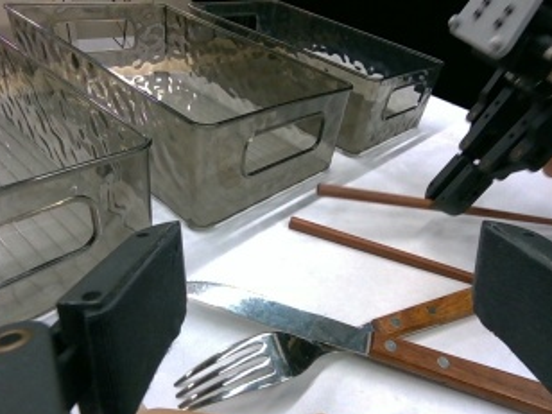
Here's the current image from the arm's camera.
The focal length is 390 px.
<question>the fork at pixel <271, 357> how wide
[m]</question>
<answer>0.023</answer>
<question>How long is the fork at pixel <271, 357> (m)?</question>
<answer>0.066</answer>
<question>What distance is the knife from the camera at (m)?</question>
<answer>0.194</answer>
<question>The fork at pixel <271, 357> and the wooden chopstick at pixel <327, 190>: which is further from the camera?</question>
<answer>wooden chopstick</answer>
